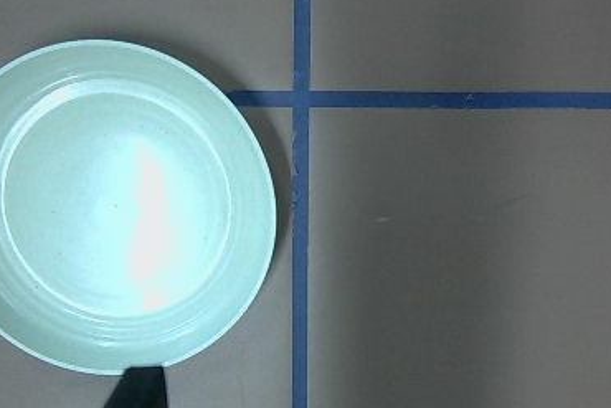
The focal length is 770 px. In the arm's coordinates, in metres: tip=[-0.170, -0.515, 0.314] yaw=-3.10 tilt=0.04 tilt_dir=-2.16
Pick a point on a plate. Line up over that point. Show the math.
Plate: at (106, 205)
Going straight down, the gripper lands at: (359, 173)
Offset right in the picture ≈ -0.153 m
Offset up in the picture ≈ -0.016 m
Picture right, in the arm's axes = (cos(yaw), sin(yaw)) = (cos(-3.10), sin(-3.10)) = (-0.999, -0.042)
Picture up, in the arm's axes = (-sin(yaw), cos(yaw)) = (0.042, -0.999)
Move = offset right × picture right + offset up × picture up = -0.153 × (-0.999, -0.042) + (-0.016) × (0.042, -0.999) = (0.152, 0.022) m
Goal = tip + move = (-0.170, -0.515) + (0.152, 0.022) = (-0.018, -0.493) m
Distance to move = √(0.152² + 0.022²) = 0.154 m
Lined up before moving (within 0.02 m)? 0.154 ≥ 0.02, so no
